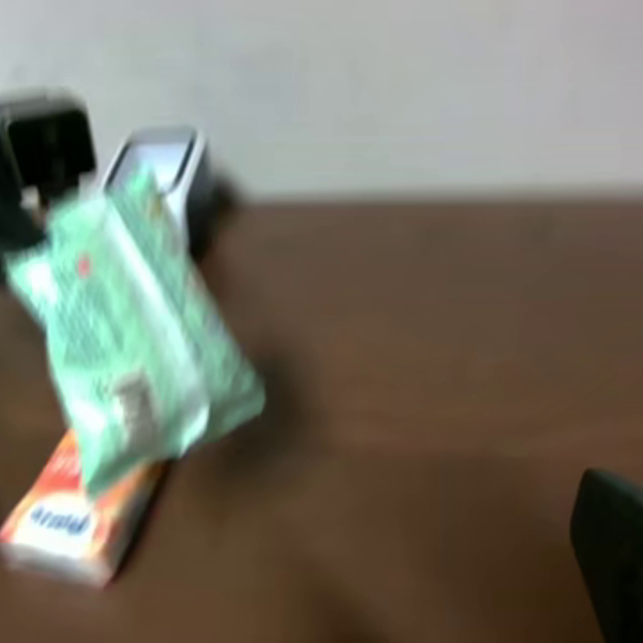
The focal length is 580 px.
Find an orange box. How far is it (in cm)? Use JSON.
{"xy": [66, 533], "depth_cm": 25.6}
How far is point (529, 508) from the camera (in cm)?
27.0
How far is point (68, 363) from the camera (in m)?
0.208
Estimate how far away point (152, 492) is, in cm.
30.4
